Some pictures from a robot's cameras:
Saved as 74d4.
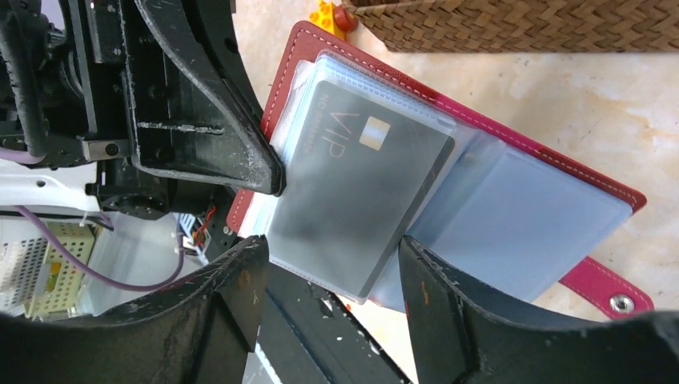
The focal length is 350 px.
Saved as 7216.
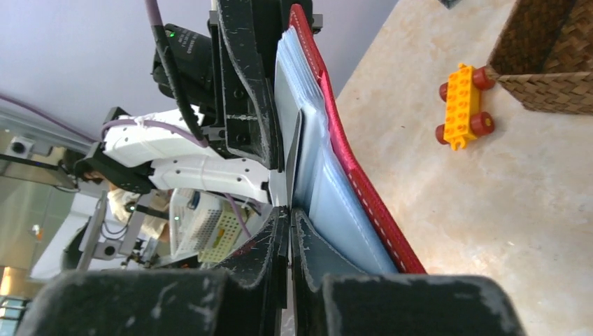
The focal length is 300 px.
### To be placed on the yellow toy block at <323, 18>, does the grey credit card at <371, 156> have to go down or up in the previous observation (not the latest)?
Up.

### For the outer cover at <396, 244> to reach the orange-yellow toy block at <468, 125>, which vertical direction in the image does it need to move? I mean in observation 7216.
Up.

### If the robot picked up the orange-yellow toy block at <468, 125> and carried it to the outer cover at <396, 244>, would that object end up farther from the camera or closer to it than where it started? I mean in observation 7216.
Closer.

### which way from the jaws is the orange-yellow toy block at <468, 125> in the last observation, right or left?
Right.

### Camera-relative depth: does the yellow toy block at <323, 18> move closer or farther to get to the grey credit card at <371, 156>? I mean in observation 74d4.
Closer.

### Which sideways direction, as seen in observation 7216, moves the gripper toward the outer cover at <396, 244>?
Right.

